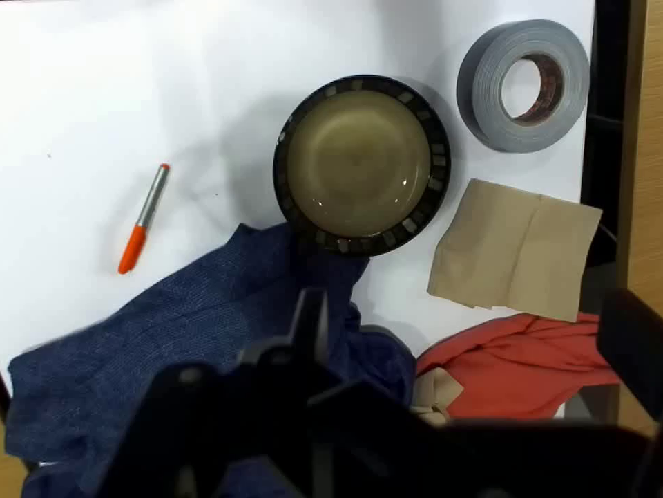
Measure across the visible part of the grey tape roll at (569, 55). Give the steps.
True size ≈ 15.7 cm
Edges: (456, 86), (589, 86)
Size in pixels = 589 - 456 = 133 px
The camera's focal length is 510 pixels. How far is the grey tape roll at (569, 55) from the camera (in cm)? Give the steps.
Depth = focal length * true size / size in pixels = 510 * 15.7 / 133 = 60.2 cm
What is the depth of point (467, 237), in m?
0.690
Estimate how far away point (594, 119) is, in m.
0.682
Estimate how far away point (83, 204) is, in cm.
55.3
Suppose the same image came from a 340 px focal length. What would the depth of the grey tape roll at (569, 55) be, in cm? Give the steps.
Depth = focal length * true size / size in pixels = 340 * 15.7 / 133 = 40.1 cm
